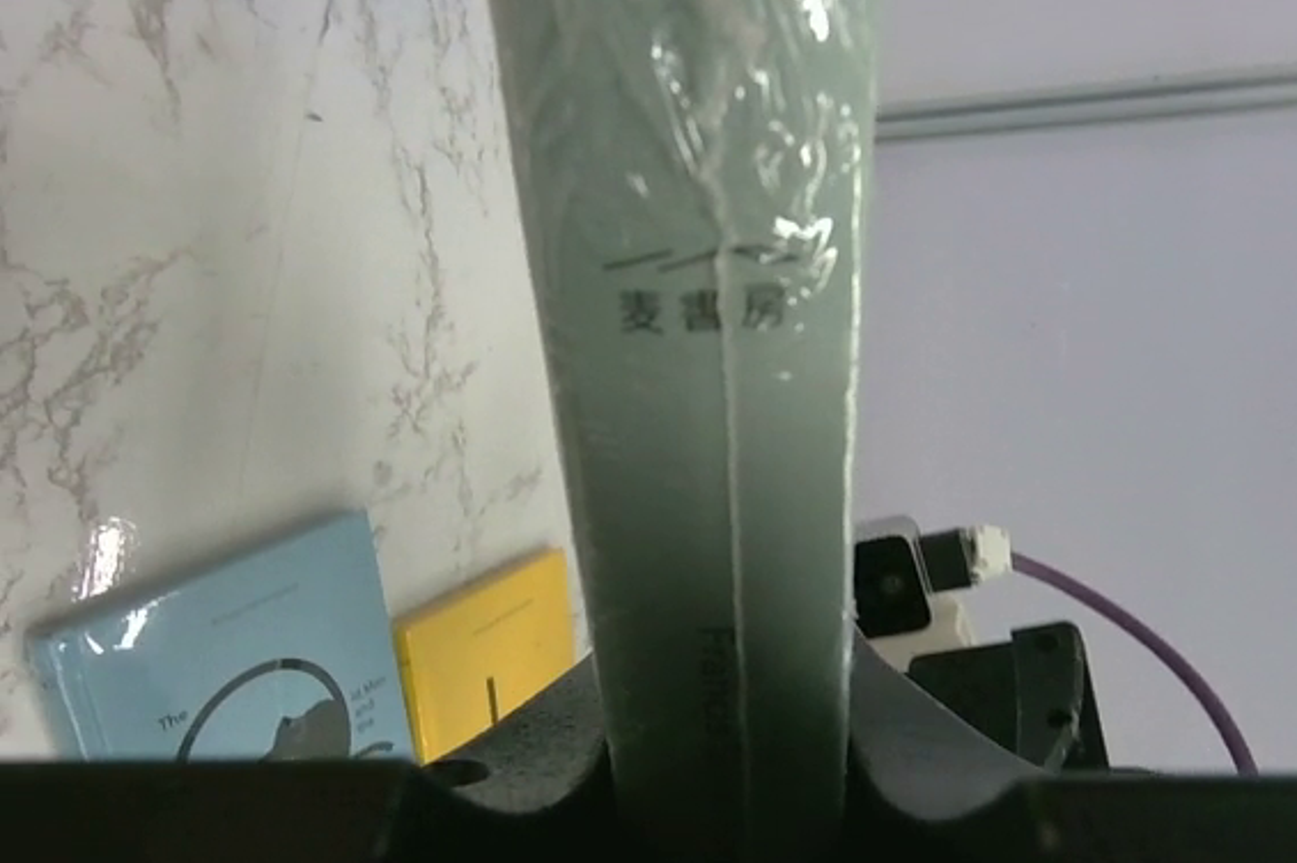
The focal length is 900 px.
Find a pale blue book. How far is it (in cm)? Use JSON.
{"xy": [260, 659], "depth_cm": 38.0}
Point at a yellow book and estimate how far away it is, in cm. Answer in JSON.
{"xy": [480, 650], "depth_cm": 51.6}
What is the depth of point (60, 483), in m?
0.314
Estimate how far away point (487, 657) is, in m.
0.523
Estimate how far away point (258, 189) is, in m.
0.382
